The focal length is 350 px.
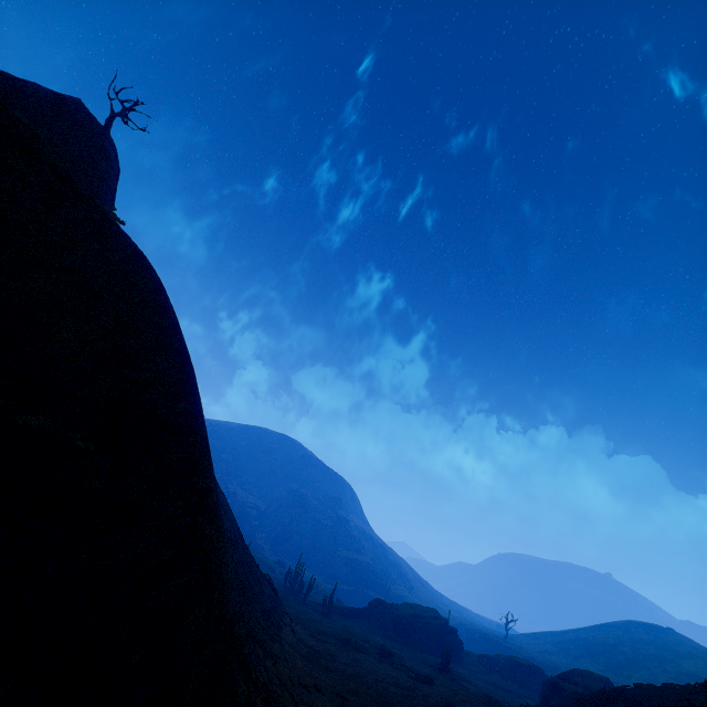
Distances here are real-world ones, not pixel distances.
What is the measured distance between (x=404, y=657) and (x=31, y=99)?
51406mm

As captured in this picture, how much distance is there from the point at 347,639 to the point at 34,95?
45.4m

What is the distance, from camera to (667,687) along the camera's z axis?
19.1m

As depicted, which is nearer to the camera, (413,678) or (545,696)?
(413,678)

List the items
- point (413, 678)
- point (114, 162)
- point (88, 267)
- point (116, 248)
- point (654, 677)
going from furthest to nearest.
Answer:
point (654, 677)
point (413, 678)
point (114, 162)
point (116, 248)
point (88, 267)

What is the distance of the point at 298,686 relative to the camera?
14.3m

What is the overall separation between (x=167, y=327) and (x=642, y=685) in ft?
101

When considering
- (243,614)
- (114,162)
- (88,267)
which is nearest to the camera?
(88,267)

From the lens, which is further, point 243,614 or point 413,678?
point 413,678

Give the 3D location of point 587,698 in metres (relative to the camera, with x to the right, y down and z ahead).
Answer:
(13.58, 20.07, 20.55)

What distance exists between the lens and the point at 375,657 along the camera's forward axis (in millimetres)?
29672

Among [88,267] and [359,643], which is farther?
[359,643]

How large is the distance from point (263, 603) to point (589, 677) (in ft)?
107

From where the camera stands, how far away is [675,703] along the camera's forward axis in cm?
1705

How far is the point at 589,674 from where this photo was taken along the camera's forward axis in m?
33.0

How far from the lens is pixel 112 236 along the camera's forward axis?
12.1 meters

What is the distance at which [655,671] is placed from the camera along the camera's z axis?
6662 cm

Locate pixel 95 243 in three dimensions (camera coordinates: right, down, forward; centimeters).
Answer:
(-834, -355, 1143)

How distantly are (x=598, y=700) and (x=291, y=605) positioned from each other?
32.4 meters

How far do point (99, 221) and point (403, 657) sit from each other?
4521 cm

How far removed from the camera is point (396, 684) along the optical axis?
76.5 ft

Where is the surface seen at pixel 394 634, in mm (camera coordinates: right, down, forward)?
(5673, 38498, 48406)

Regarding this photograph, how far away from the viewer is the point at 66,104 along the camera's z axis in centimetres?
1742
